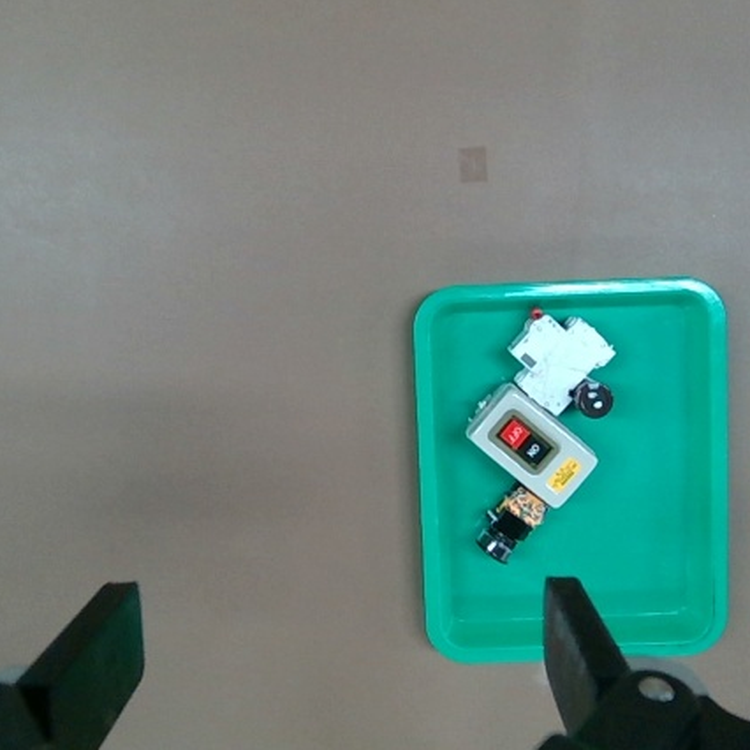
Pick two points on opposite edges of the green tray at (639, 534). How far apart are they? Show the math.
True span ≈ 26.4 cm
Edge pixels: (422, 475), (726, 465)
Apparent span = √((726 − 422)² + (475 − 465)²) = 304 px
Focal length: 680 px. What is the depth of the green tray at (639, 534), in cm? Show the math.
Depth = focal length × true span / apparent span = 680 × 26.4 / 304 = 59.1 cm
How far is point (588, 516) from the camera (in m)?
0.611
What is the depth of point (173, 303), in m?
0.605
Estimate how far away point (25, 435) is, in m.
0.617
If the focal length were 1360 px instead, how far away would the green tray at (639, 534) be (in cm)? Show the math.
Depth = focal length × true span / apparent span = 1360 × 26.4 / 304 = 118.1 cm
